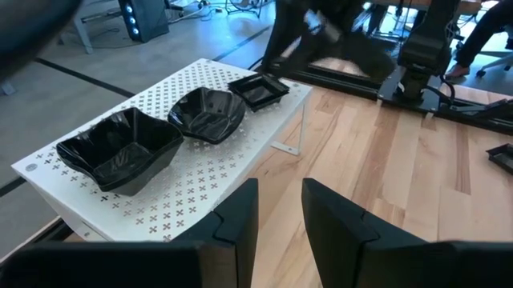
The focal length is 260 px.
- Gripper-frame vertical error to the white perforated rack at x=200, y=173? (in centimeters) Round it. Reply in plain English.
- The up/down move of the end effector in its own frame that lines it up with the white perforated rack at x=200, y=173 is 6 cm down.
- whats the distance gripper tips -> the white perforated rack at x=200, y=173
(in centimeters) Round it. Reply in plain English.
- The gap between the jaw tips and the white perforated rack at x=200, y=173 is about 17 cm.
